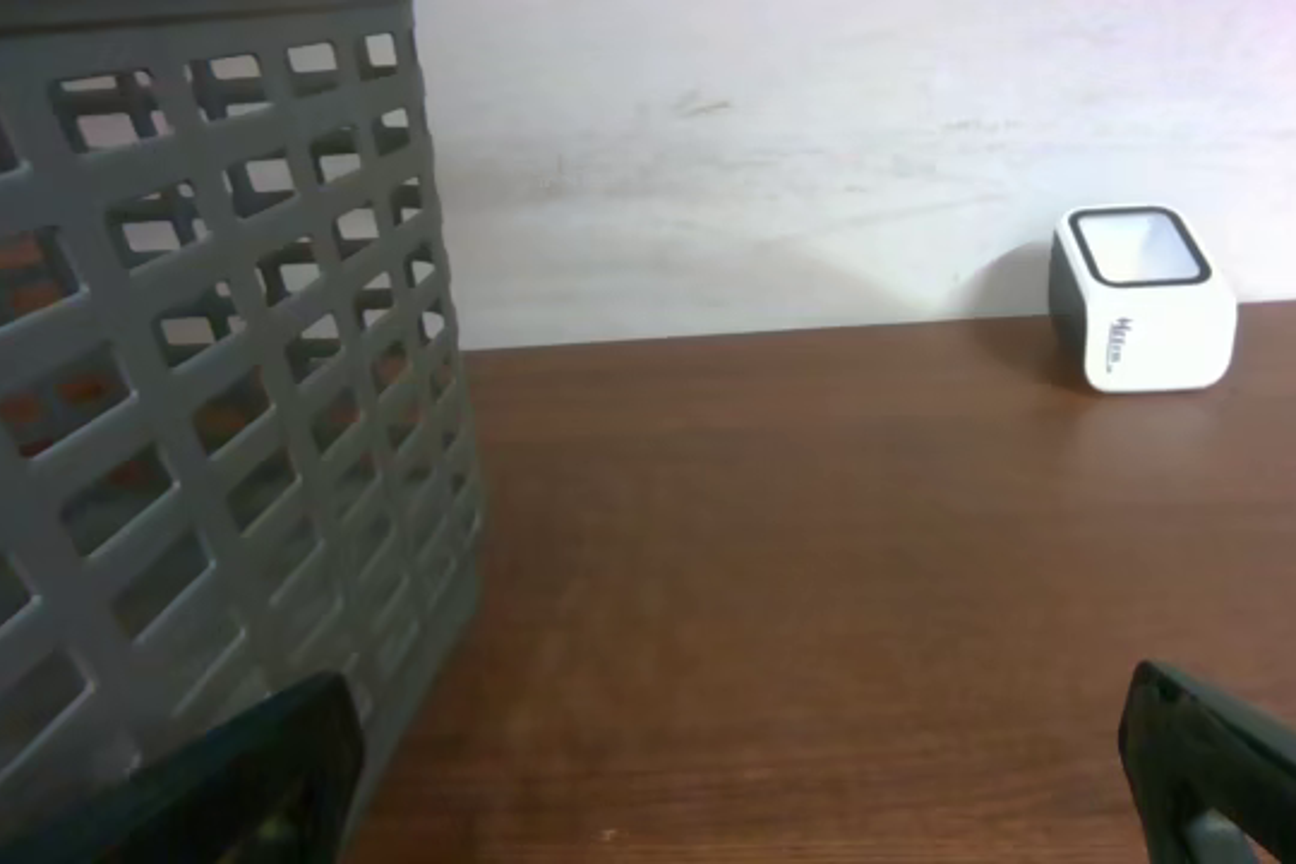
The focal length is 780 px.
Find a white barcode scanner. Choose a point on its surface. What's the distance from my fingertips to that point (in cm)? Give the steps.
Where the fingertips would meet: pixel (738, 709), depth ≈ 9.5 cm
White barcode scanner: pixel (1141, 298), depth ≈ 47.4 cm
Ahead = object depth − fingertip depth = 47.4 − 9.5 = 37.9 cm
Right of the fingertips ≈ 24.2 cm
Down from the fingertips ≈ -11.6 cm
Straight-line distance = √(ahead² + right² + down²) = √(37.9² + 24.2² + (-11.6)²) = 46.4 cm
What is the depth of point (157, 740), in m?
0.163
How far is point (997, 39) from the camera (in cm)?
52.7
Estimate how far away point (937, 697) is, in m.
0.305
